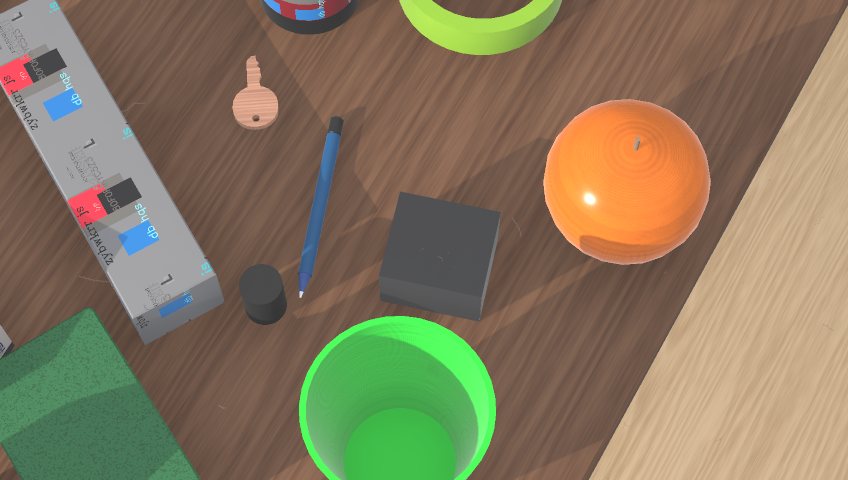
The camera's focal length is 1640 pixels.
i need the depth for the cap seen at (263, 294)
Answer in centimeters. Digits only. 80.9
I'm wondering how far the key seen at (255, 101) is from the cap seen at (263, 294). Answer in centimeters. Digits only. 12.3
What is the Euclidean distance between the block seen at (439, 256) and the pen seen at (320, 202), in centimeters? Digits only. 7.9
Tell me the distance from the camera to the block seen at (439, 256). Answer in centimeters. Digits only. 81.1
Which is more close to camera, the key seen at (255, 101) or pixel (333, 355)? pixel (333, 355)
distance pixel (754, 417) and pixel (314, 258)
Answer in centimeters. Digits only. 102.1
